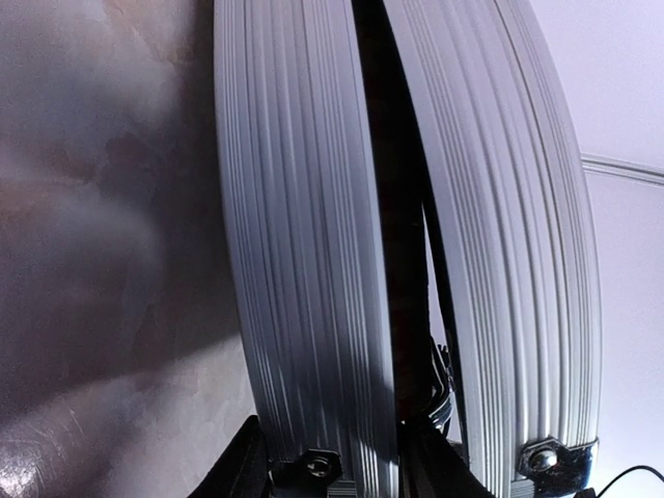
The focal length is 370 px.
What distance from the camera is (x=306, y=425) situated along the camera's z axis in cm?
7.3

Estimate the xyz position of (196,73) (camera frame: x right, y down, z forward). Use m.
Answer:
(-0.039, -0.051, 0.093)

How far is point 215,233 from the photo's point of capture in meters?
0.116

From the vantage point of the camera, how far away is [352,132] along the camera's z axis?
6.8cm

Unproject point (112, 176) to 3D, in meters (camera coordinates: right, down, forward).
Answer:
(-0.048, -0.016, 0.069)

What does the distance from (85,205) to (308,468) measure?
0.075m

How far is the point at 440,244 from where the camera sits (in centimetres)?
7.0

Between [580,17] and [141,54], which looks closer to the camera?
[141,54]

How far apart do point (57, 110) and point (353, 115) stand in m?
0.058

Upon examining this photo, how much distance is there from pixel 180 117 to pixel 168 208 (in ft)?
0.081

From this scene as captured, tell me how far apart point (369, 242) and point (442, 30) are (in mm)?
47

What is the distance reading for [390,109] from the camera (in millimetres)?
76

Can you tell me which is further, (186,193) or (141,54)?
(186,193)

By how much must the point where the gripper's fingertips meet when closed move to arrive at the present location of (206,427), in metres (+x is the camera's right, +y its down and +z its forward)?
(-0.047, 0.014, 0.022)

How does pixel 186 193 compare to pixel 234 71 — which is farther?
pixel 186 193

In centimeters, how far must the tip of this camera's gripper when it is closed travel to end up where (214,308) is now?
5.7

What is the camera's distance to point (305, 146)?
69mm

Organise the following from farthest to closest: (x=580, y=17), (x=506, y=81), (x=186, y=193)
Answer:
(x=580, y=17)
(x=186, y=193)
(x=506, y=81)

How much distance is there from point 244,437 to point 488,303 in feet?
0.207

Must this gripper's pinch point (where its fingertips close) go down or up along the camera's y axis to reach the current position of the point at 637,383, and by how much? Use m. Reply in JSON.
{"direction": "down", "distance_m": 0.226}

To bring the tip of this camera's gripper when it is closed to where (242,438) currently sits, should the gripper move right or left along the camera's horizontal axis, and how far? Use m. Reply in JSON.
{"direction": "left", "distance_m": 0.023}

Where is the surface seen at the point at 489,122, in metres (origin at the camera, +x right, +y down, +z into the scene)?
(0.030, -0.025, 0.064)

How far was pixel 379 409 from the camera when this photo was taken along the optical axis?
7.1cm

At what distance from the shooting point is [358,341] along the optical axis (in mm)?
70

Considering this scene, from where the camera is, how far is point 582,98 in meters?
0.448

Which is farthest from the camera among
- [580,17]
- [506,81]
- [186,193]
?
[580,17]

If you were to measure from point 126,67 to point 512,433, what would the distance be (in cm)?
11.8
